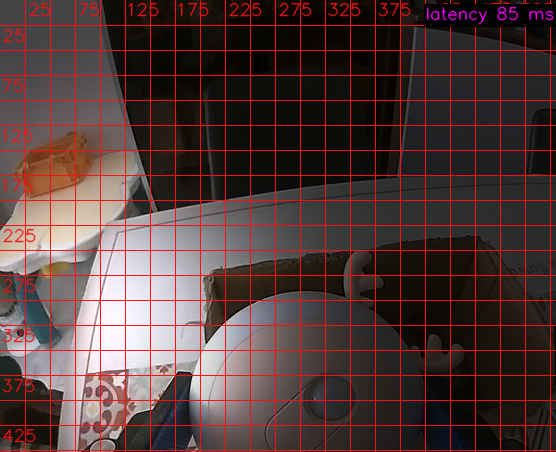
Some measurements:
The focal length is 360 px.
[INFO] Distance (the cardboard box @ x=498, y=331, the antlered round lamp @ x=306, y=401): 0.254 metres
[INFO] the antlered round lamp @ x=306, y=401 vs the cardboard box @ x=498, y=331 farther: the cardboard box
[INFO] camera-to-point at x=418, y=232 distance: 0.509 metres
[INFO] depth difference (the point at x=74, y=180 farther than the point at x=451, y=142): 0.174 metres
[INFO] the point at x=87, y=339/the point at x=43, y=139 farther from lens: the point at x=43, y=139
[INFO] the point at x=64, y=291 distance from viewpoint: 1.465 metres
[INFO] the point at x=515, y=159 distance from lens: 1.104 metres
